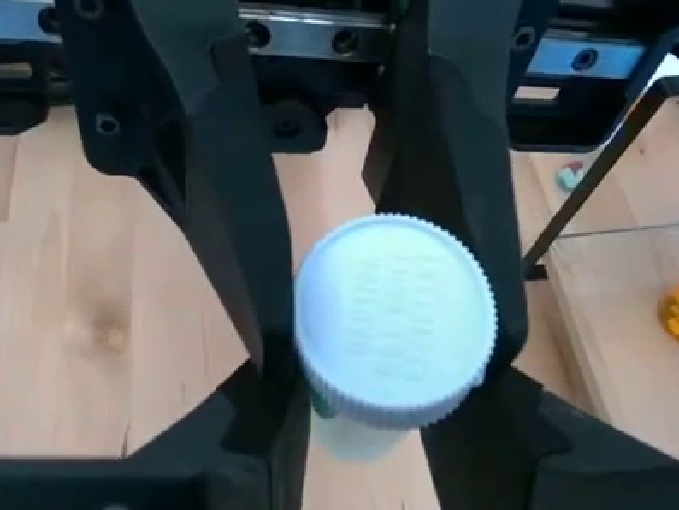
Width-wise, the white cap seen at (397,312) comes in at 2.4cm.
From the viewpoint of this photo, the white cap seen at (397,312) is 6.5cm away.
